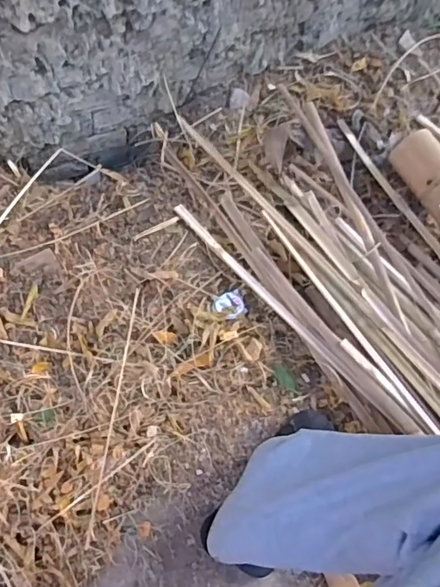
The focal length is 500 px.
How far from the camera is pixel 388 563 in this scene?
520 millimetres

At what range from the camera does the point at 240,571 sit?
712 mm

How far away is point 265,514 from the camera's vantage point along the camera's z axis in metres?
0.614

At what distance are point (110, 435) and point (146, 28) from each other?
65.7 cm

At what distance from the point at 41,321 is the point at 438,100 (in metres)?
0.865

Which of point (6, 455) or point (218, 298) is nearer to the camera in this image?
point (6, 455)

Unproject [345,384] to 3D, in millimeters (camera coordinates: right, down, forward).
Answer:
(195, 154, 827)

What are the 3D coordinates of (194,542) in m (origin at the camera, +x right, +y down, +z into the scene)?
(-0.042, 0.374, 0.719)

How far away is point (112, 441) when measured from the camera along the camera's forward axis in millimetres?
749

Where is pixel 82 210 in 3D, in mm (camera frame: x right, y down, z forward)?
(-256, -144, 898)

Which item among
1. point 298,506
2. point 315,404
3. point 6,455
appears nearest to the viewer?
point 298,506

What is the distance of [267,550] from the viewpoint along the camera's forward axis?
0.611m

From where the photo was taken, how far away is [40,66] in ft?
2.651

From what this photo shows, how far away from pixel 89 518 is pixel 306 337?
44.5cm

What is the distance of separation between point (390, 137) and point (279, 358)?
1.596 ft

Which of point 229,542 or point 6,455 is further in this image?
point 6,455

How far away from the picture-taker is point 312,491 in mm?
608

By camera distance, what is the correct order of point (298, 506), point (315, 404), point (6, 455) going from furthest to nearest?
1. point (315, 404)
2. point (6, 455)
3. point (298, 506)

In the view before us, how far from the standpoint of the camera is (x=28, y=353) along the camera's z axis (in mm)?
785

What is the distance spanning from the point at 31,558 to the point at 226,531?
0.940 feet

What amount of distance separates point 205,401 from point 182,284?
0.669ft

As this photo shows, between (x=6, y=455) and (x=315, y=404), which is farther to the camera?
(x=315, y=404)

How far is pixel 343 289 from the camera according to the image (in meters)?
0.868
